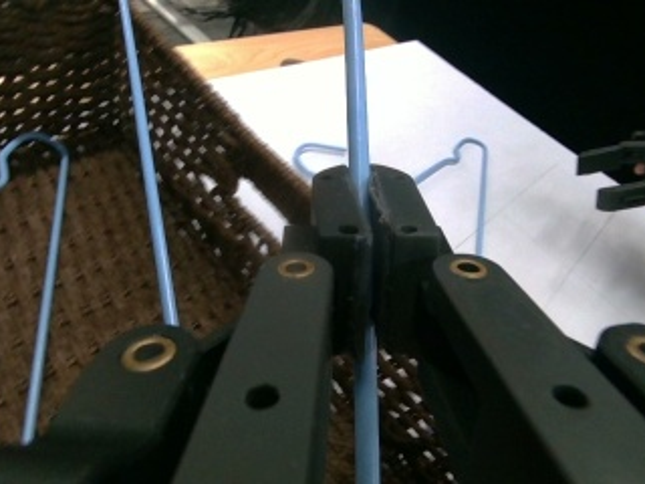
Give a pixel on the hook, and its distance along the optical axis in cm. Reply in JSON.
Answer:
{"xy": [5, 164], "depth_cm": 26.9}

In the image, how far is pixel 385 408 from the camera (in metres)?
0.235

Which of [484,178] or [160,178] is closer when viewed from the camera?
[160,178]

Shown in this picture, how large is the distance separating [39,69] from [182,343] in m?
0.298

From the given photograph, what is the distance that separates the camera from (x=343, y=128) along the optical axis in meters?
0.474

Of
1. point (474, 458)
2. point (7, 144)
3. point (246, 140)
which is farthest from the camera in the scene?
point (7, 144)

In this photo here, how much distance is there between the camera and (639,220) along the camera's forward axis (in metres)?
0.545

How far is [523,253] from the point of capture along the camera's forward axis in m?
0.429

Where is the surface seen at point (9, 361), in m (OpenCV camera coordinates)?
(-0.163, 0.062, 0.227)

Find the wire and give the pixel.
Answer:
(353, 91)

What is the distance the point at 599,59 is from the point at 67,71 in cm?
95.2

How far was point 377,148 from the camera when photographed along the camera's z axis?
1.539ft

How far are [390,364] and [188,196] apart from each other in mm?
171

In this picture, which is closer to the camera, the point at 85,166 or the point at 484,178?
the point at 85,166

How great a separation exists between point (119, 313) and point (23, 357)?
52 mm

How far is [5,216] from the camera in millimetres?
278

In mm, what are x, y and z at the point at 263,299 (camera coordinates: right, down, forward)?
(-10, 9, 72)

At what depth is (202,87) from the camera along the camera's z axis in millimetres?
249

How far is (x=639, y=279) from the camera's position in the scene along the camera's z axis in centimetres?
46.3
